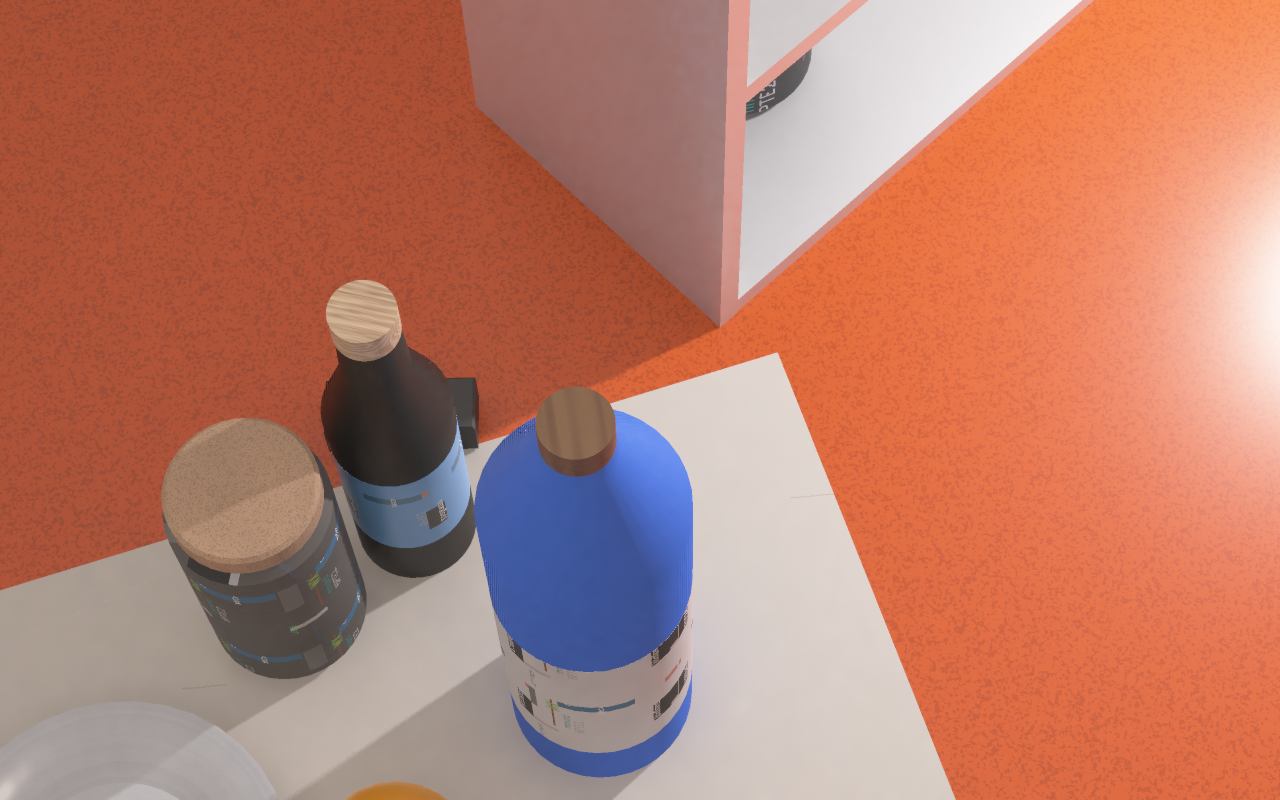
Prompt: distance the bottle at 591,582 and the jar at 264,547
Reply in plain English.
Response: Close to 18.0cm.

Prompt: Looking from the camera, how much further away is the spot at pixel 412,535 than the bottle at 591,582? Reply in plain English.
Response: About 21.3cm.

Prompt: need distance the spot at pixel 165,544 to the spot at pixel 786,599
Reply in plain English.
Response: Somewhere around 31.3cm.

Prompt: What distance separates the spot at pixel 786,599 from the camera? Reply in plain English.
Response: The spot at pixel 786,599 sits about 120.2cm away.

Prompt: Could you estimate how far the spot at pixel 883,110 is from the camera? Reply in plain English.
Response: I'd estimate 130.8cm.

Prompt: What's the range from the camera to the jar at 264,547? Reply in plain English.
Response: Looks like 105.4cm.

Prompt: Say which is more distant from the camera: the spot at pixel 636,674 or the spot at pixel 165,544. Reply in plain English.
Response: Farther: the spot at pixel 165,544

